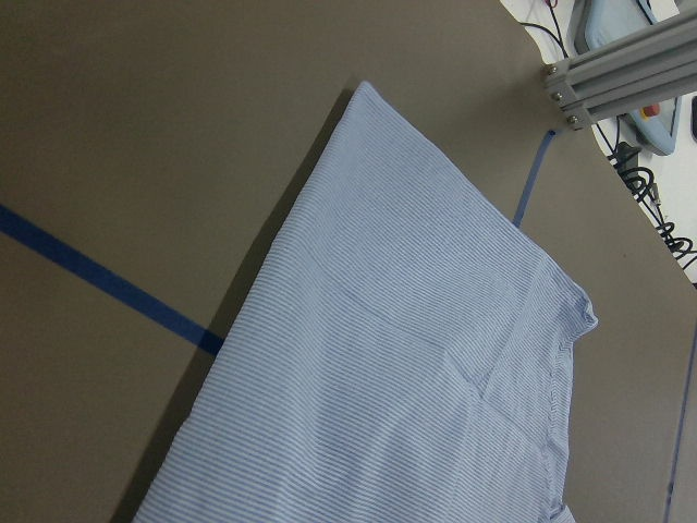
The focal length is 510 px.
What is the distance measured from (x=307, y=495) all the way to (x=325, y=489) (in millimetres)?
11

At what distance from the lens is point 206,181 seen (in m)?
0.276

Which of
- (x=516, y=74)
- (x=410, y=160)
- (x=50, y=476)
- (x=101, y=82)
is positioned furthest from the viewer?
(x=516, y=74)

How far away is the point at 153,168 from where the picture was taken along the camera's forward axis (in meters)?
0.259

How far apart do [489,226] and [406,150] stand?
10.0cm

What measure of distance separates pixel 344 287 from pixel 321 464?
0.107m

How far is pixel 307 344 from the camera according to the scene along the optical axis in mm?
300

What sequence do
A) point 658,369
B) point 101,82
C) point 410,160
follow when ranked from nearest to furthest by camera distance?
point 101,82
point 410,160
point 658,369

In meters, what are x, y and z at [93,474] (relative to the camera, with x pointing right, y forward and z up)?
(-0.116, 0.228, -0.095)

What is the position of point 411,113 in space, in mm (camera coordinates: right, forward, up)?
(46, 380, 113)

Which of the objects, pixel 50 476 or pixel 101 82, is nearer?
pixel 50 476

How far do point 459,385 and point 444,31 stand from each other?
0.283 m

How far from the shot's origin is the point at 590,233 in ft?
1.740

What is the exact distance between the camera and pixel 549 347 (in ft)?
1.494

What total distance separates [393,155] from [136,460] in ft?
0.816

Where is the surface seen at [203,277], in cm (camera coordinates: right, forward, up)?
(-7.8, 27.0, -0.7)

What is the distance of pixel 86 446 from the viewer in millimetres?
228

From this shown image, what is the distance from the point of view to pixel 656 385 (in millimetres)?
594

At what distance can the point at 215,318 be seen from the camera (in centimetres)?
27.1

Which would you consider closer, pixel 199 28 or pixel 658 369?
pixel 199 28

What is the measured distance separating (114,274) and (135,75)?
0.102 meters

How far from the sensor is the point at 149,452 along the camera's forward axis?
24.5 cm

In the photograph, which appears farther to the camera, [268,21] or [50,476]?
[268,21]
